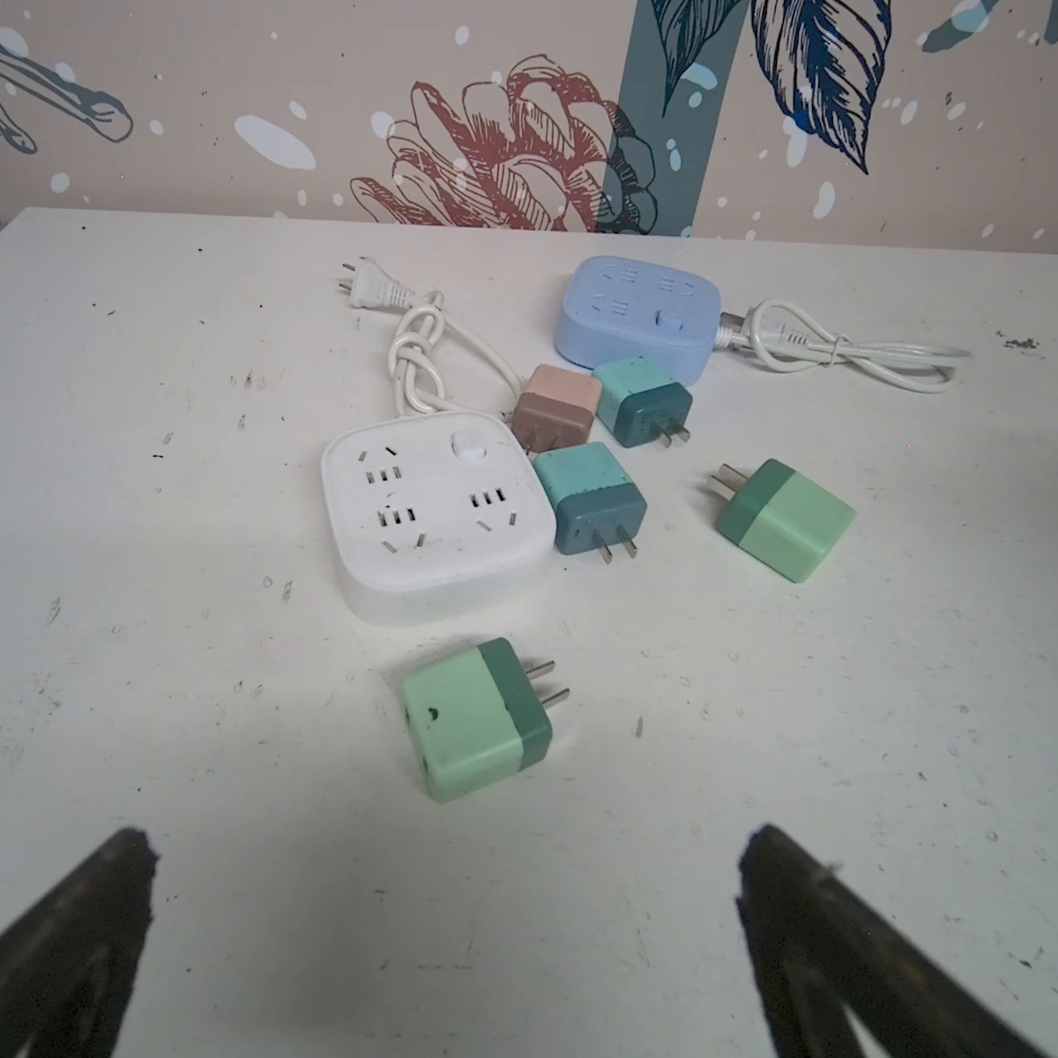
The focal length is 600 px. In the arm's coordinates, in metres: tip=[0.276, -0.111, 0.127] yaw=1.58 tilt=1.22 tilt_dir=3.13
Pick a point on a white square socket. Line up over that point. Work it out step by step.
White square socket: pixel (440, 523)
Going straight down, the gripper lands at: (415, 983)
Gap right in the image ≈ 0.007 m
Gap up in the image ≈ 0.147 m
Image right, in the arm's axes = (cos(yaw), sin(yaw)) = (cos(1.58), sin(1.58)) = (-0.009, 1.000)
Image up, in the arm's axes = (-sin(yaw), cos(yaw)) = (-1.000, -0.009)
Move = gap right × image right + gap up × image up = 0.007 × (-0.009, 1.000) + 0.147 × (-1.000, -0.009) = (-0.147, 0.006) m
Goal = tip + move = (0.276, -0.111) + (-0.147, 0.006) = (0.129, -0.105) m
Distance to move = √((-0.147)² + 0.006²) = 0.147 m
Already lined up (within 0.02 m)? 0.147 ≥ 0.02, so no
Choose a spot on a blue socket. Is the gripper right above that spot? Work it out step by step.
Blue socket: pixel (635, 315)
Going straight down, the gripper lands at: (415, 983)
Gap right in the image ≈ 0.131 m
Gap up in the image ≈ 0.313 m
Image right, in the arm's axes = (cos(yaw), sin(yaw)) = (cos(1.58), sin(1.58)) = (-0.009, 1.000)
Image up, in the arm's axes = (-sin(yaw), cos(yaw)) = (-1.000, -0.009)
Move = gap right × image right + gap up × image up = 0.131 × (-0.009, 1.000) + 0.313 × (-1.000, -0.009) = (-0.314, 0.128) m
Goal = tip + move = (0.276, -0.111) + (-0.314, 0.128) = (-0.038, 0.017) m
Distance to move = √((-0.314)² + 0.128²) = 0.339 m
Lined up (within 0.02 m)? 0.339 ≥ 0.02, so no
